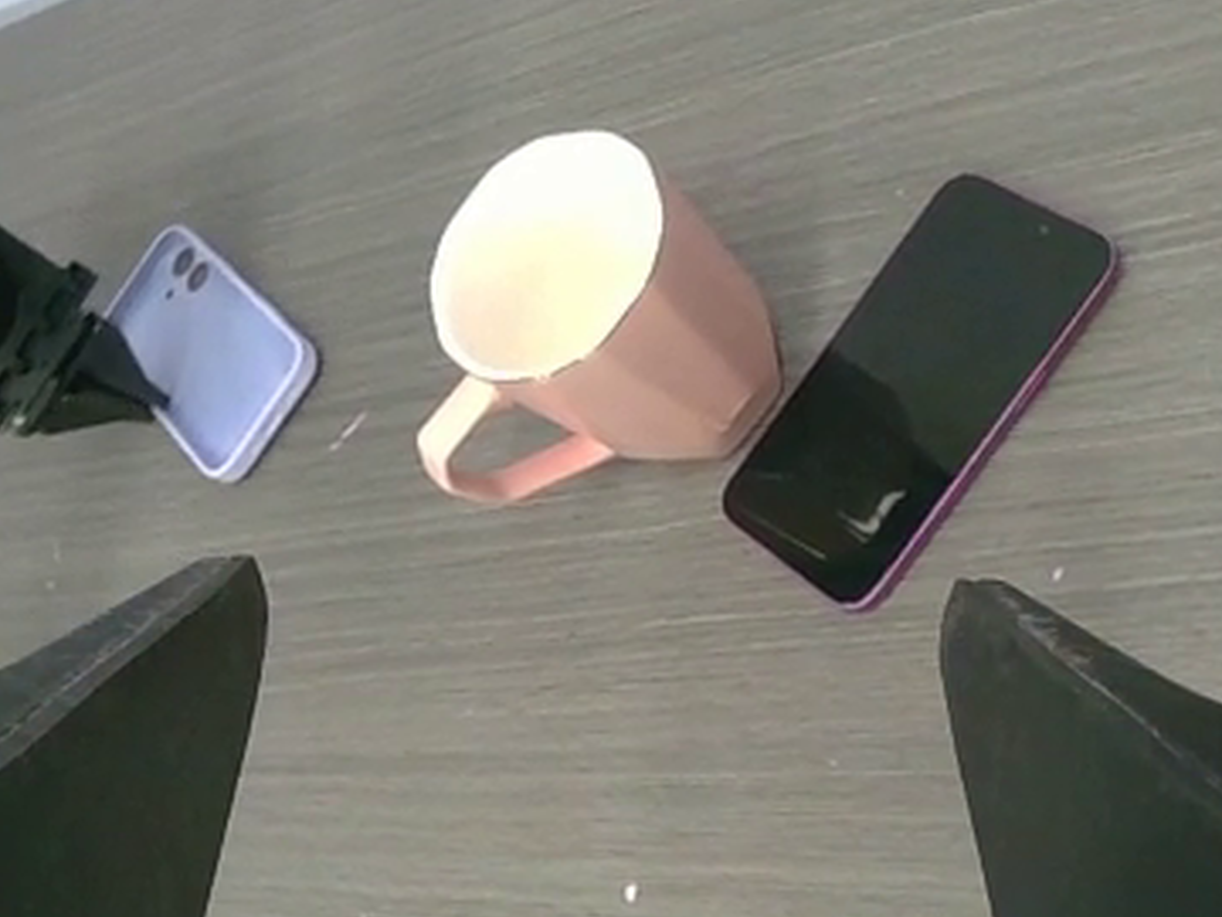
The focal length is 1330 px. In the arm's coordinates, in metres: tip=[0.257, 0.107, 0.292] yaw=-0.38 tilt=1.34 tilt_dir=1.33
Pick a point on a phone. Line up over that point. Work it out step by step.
Phone: at (996, 283)
Spot straight below the gripper: (1124, 877)
Error right in the picture ≈ -0.010 m
Error up in the picture ≈ 0.184 m
Picture right, in the arm's axes = (cos(yaw), sin(yaw)) = (cos(-0.38), sin(-0.38)) = (0.929, -0.371)
Picture up, in the arm's axes = (-sin(yaw), cos(yaw)) = (0.371, 0.929)
Move = error right × picture right + error up × picture up = -0.010 × (0.929, -0.371) + 0.184 × (0.371, 0.929) = (0.059, 0.175) m
New position = tip + move = (0.257, 0.107) + (0.059, 0.175) = (0.316, 0.282) m
Distance to move = √(0.059² + 0.175²) = 0.185 m
Already lined up (within 0.02 m)? 0.185 ≥ 0.02, so no
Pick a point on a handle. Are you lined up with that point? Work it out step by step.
Handle: at (473, 399)
Spot straight below the gripper: (1124, 877)
Error right in the picture ≈ -0.151 m
Error up in the picture ≈ 0.139 m
Picture right, in the arm's axes = (cos(yaw), sin(yaw)) = (cos(-0.38), sin(-0.38)) = (0.929, -0.371)
Picture up, in the arm's axes = (-sin(yaw), cos(yaw)) = (0.371, 0.929)
Move = error right × picture right + error up × picture up = -0.151 × (0.929, -0.371) + 0.139 × (0.371, 0.929) = (-0.089, 0.185) m
New position = tip + move = (0.257, 0.107) + (-0.089, 0.185) = (0.168, 0.292) m
Distance to move = √((-0.089)² + 0.185²) = 0.205 m
Lined up (within 0.02 m)? 0.205 ≥ 0.02, so no
